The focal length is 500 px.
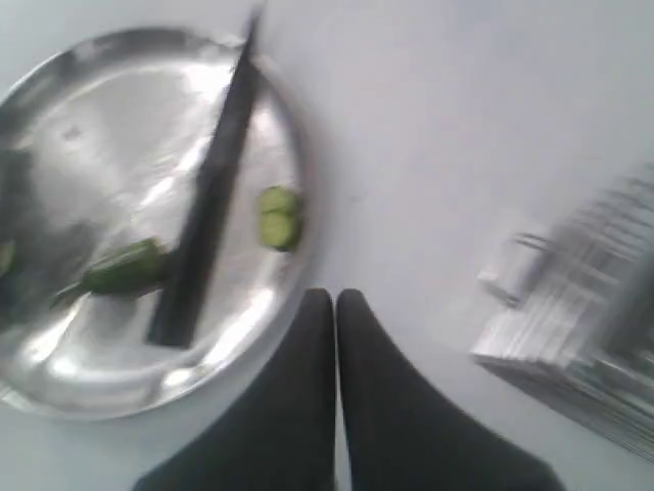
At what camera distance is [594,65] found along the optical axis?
0.373 m

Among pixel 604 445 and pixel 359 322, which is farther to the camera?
pixel 604 445

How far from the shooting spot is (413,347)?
1.073ft

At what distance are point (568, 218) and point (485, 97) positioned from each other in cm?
10.3

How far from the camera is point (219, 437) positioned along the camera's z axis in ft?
0.224

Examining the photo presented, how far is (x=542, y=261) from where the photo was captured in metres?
0.338

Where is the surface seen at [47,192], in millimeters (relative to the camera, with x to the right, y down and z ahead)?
(-199, -20, 364)

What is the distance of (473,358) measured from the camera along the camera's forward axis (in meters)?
0.327

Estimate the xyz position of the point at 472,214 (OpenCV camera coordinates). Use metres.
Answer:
(0.101, -0.004, 0.347)

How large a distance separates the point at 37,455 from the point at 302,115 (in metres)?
0.287

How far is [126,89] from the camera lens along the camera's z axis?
38.5cm

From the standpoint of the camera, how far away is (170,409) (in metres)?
0.326

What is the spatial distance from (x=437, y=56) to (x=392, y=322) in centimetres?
19.9

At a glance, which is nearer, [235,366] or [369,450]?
[369,450]

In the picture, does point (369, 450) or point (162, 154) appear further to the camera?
point (162, 154)

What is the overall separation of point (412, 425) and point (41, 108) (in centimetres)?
40.1

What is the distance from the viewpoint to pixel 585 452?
319 millimetres
